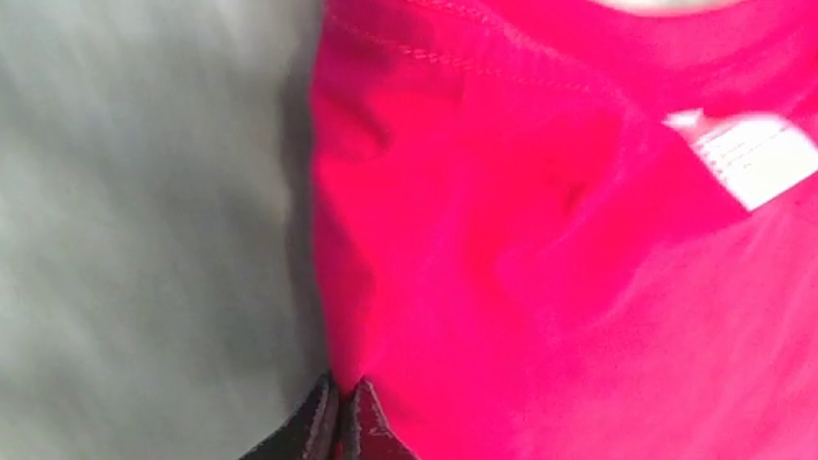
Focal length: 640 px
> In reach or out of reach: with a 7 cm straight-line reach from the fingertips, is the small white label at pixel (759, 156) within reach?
no
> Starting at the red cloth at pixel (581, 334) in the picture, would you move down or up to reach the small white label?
up
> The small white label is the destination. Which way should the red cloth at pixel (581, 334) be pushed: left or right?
right
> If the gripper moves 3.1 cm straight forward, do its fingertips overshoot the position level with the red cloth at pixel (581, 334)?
no
